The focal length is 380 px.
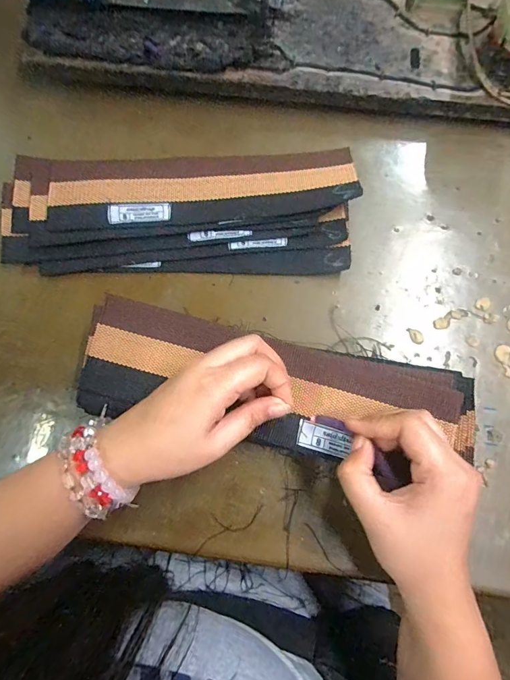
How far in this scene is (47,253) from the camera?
347 mm

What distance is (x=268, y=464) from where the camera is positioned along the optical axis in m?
0.301

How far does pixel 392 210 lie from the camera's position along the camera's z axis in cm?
35.4

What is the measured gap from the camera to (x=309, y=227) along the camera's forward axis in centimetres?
33.9

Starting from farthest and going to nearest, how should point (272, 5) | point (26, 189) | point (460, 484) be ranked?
point (26, 189), point (272, 5), point (460, 484)

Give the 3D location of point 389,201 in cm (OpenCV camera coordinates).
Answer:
(12.6, -13.0, 35.6)

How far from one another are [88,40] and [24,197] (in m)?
0.163

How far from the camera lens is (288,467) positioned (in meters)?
0.299

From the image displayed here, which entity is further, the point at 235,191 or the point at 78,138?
the point at 78,138

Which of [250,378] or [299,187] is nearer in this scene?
[250,378]

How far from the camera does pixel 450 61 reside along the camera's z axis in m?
0.357

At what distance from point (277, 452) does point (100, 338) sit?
0.542 feet

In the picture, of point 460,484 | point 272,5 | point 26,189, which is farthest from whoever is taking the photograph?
point 26,189

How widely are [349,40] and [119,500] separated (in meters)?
0.450

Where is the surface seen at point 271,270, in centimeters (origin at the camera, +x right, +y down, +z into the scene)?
(1.5, -6.3, 34.3)

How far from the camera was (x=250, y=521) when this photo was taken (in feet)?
0.954

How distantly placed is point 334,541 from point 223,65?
0.427 metres

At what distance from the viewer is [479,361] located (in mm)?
317

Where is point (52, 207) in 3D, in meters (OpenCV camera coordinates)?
(-0.184, -0.121, 0.347)

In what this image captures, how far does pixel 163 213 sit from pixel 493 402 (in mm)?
325

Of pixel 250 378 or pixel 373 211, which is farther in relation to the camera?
pixel 373 211

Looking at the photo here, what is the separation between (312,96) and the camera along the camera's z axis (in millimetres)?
362

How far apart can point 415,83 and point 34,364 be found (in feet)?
1.409
